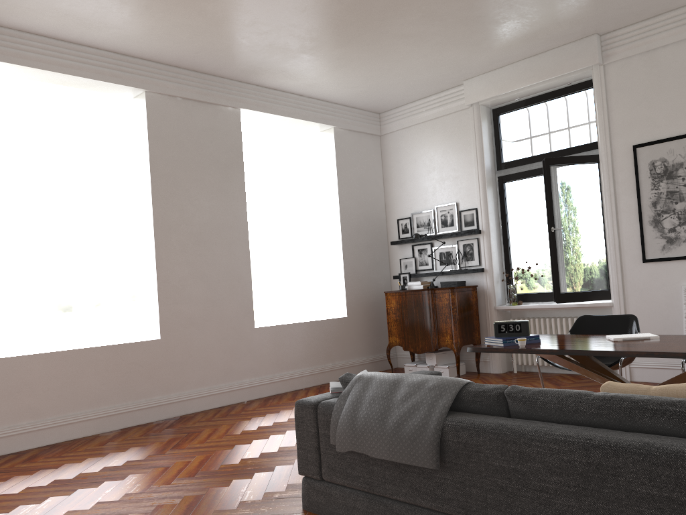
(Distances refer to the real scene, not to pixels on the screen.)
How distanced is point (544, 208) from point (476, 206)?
2.96 ft

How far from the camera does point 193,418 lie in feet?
21.1

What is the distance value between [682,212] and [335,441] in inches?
198

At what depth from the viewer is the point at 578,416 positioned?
2487 millimetres

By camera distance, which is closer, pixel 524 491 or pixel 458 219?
pixel 524 491

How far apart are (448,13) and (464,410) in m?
4.57

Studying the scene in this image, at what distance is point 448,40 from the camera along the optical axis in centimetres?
671

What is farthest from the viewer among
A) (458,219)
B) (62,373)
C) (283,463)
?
(458,219)

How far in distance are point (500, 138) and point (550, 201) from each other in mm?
1496

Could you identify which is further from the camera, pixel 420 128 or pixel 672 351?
pixel 420 128

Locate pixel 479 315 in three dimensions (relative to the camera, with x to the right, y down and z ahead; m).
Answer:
(1.89, 0.62, 8.18)

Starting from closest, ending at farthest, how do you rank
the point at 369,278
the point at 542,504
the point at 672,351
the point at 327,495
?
1. the point at 542,504
2. the point at 327,495
3. the point at 672,351
4. the point at 369,278

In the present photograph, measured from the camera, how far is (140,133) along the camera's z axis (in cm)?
677

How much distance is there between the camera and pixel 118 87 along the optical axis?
6.49 metres

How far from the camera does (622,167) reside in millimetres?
6778

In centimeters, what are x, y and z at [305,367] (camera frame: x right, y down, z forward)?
(-51, 131, 799)

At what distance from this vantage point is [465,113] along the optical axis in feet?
27.1

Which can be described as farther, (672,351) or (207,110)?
(207,110)

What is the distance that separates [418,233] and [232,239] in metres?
2.67

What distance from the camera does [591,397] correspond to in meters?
2.46

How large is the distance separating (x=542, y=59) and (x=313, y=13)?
10.2 feet

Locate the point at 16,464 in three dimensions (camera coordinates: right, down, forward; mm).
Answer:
(-2774, 1645, 5045)

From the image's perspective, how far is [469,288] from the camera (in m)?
8.00
